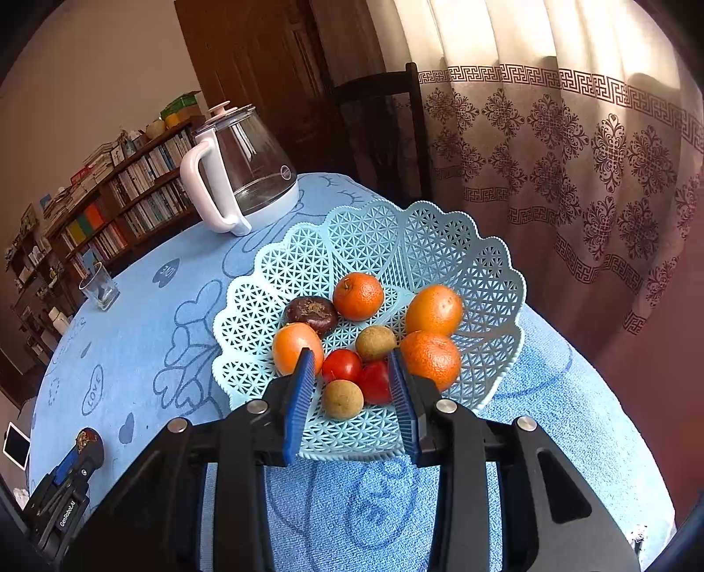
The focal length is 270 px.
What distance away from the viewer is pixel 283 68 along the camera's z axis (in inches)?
49.39

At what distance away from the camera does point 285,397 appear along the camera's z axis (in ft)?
0.27

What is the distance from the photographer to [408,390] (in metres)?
0.09

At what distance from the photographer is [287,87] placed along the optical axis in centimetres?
134.5

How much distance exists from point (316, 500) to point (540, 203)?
81.0 centimetres

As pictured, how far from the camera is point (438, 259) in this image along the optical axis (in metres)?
0.22

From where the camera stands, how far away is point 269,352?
0.652ft

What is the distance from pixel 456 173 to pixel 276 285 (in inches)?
37.95

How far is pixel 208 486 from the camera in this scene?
0.13 metres

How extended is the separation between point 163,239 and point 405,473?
6.526ft

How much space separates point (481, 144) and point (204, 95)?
162.2 centimetres

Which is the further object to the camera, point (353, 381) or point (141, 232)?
point (141, 232)

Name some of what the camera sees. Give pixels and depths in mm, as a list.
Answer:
- dark fruit [312, 311]: 207 mm
- dark chair [383, 132]: 960 mm
- light blue lattice basket [440, 247]: 220 mm
- small brown fruit [342, 399]: 145 mm

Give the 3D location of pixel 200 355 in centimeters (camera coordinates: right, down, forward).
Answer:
(-14.7, 6.7, 23.3)

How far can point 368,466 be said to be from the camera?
0.456 feet

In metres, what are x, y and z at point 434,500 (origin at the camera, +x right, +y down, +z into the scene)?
(0.047, 0.117, 0.110)

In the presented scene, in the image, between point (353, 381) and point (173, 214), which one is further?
point (173, 214)

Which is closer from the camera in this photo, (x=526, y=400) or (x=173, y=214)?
(x=526, y=400)
